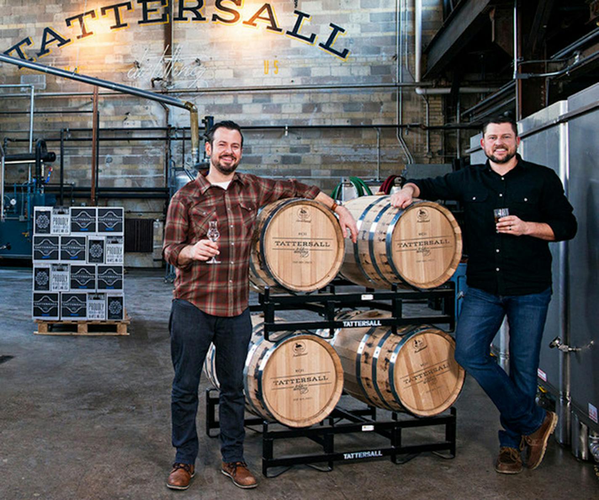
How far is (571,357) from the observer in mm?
3625

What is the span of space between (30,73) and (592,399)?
16.0m

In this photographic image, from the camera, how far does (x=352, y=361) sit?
11.7 ft

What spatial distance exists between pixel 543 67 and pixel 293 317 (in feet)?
15.5

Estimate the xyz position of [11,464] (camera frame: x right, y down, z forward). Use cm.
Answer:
(-163, 121, 334)

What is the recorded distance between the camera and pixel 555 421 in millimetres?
3379

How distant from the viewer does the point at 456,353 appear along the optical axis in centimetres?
332

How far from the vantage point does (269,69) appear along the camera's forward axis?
1434 cm

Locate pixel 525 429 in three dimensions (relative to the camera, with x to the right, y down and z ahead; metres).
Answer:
(1.26, 1.00, 3.28)

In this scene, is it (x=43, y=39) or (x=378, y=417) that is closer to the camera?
(x=378, y=417)

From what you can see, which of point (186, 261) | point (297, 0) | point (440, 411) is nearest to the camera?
point (186, 261)

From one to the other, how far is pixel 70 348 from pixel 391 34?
10941 mm

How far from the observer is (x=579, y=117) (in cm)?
347

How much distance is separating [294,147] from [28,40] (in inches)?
298

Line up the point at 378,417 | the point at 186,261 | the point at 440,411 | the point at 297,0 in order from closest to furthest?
the point at 186,261 < the point at 440,411 < the point at 378,417 < the point at 297,0

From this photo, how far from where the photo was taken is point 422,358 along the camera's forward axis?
3.44m

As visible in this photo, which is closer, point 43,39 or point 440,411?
point 440,411

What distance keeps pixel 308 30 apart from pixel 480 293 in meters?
12.3

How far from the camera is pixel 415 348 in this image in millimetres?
3422

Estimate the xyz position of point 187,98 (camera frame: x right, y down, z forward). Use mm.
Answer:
(-2790, -3778, 14703)

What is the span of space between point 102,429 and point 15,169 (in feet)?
43.8

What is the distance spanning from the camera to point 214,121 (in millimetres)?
14695

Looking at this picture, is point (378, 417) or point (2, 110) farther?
point (2, 110)
